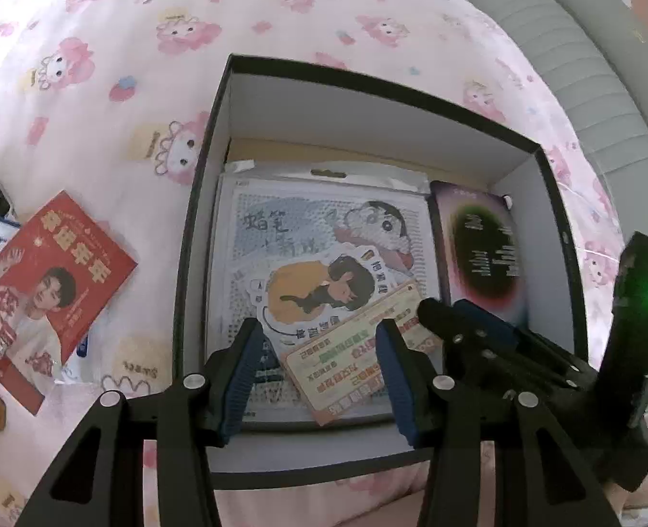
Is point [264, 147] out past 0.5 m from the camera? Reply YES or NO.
NO
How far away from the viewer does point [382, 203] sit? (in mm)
approximately 224 mm
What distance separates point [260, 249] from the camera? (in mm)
approximately 193 mm
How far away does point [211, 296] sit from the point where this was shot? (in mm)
approximately 176 mm
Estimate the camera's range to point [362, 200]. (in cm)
approximately 22.1 cm
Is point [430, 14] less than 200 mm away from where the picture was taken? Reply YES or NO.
NO
